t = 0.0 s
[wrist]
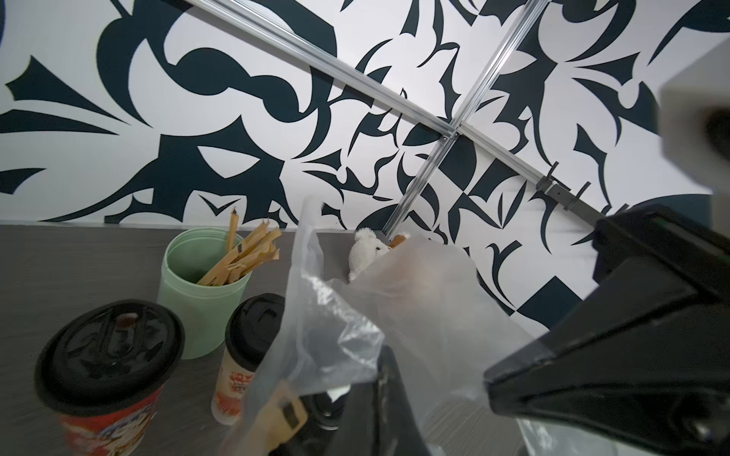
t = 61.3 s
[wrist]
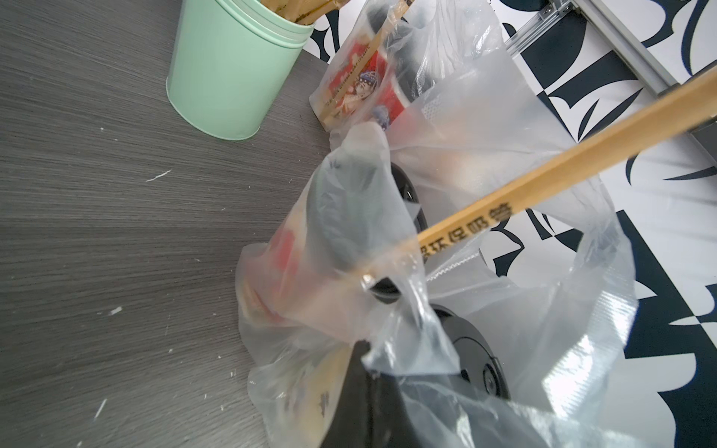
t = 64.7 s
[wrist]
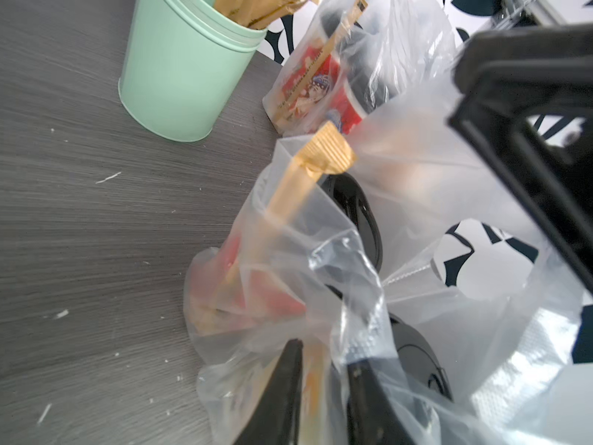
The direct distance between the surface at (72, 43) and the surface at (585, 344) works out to 95.8 cm.
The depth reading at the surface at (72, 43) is 28.0 cm.
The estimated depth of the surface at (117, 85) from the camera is 29.2 cm.
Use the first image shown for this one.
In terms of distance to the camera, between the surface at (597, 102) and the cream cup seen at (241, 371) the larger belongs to the surface at (597, 102).
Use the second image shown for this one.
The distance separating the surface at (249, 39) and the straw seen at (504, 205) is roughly 23.9 cm.
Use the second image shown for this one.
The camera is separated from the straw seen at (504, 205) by 9.2 cm.
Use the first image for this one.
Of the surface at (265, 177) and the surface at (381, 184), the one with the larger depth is the surface at (381, 184).
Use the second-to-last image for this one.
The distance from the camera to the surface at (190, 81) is 24.2 cm.
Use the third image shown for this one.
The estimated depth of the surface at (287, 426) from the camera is 6.5 cm.
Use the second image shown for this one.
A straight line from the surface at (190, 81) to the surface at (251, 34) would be 8.2 cm long.
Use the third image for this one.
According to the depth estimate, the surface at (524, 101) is 5.6 cm from the camera.
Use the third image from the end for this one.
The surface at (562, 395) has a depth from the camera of 9.4 cm.
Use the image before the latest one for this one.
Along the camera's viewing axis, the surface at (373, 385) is 7.4 cm out.
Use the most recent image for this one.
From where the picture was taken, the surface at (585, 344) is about 47.2 cm away.
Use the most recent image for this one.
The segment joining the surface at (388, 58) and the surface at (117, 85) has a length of 30.5 cm.
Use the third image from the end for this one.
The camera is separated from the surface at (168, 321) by 23.5 cm.
